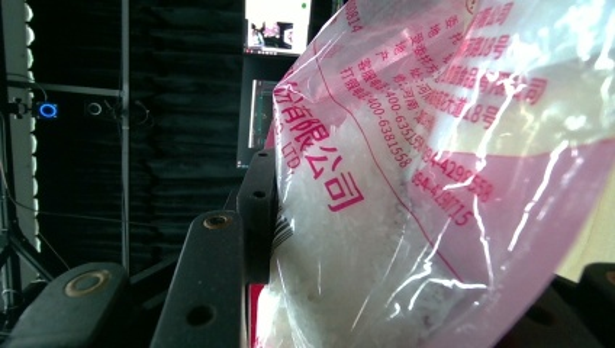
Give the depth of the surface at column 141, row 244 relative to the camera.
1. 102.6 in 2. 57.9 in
1.
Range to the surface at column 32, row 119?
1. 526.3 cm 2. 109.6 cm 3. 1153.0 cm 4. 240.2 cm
4.
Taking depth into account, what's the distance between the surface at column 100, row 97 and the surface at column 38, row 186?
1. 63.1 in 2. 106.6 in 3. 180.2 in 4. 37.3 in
4.
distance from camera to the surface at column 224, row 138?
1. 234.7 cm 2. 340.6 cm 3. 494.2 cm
1.
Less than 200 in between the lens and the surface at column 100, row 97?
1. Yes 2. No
1.
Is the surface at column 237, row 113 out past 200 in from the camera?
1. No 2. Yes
1.
